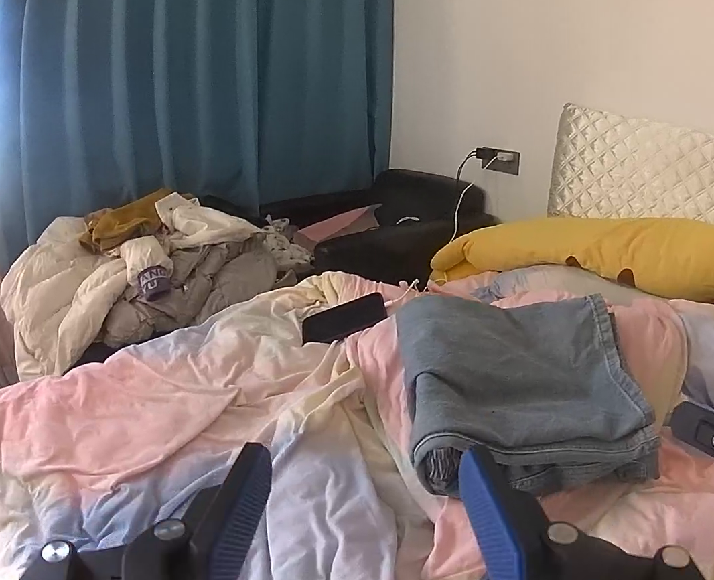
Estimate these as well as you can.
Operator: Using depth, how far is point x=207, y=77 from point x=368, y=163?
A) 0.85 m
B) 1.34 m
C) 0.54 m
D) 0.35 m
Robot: A
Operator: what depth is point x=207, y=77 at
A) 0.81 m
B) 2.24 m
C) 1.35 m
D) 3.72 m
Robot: C
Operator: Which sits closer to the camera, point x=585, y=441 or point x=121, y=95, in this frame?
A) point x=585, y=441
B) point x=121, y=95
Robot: A
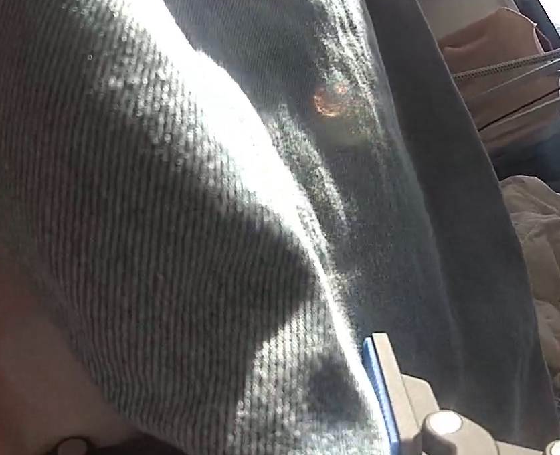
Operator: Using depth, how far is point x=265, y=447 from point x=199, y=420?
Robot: 0.01 m
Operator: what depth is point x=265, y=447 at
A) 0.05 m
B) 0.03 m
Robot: A
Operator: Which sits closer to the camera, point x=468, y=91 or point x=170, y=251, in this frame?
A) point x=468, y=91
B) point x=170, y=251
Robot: B
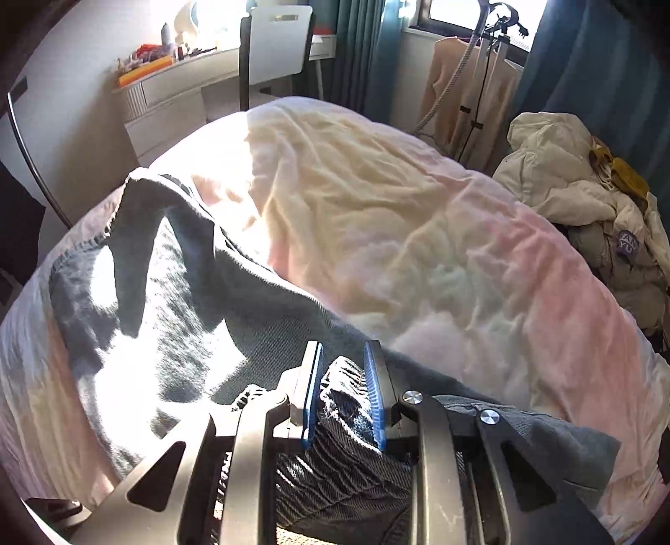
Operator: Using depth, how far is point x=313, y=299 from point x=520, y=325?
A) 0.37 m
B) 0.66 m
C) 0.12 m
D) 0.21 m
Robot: D
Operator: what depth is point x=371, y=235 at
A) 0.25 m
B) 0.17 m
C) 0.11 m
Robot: A
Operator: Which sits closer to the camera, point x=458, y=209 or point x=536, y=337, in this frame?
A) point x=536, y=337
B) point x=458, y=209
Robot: A
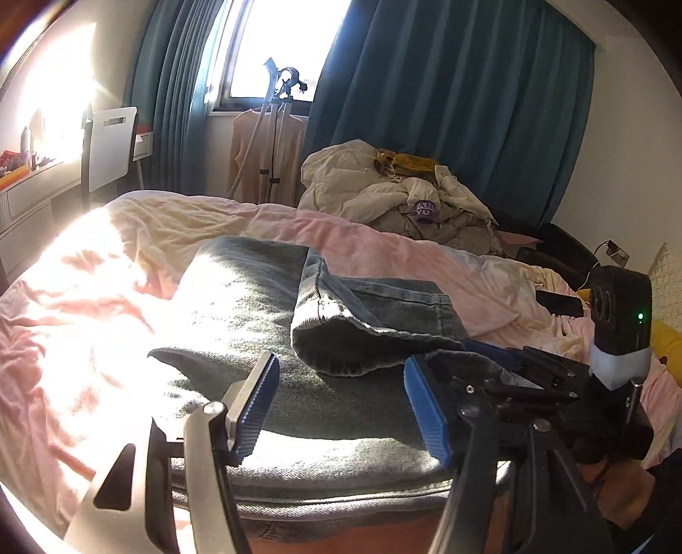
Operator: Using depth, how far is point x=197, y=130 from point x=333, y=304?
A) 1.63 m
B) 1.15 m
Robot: A
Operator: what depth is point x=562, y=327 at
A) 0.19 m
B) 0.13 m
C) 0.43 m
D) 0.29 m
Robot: C
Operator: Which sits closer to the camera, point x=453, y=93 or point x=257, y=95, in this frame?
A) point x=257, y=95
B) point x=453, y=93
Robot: B
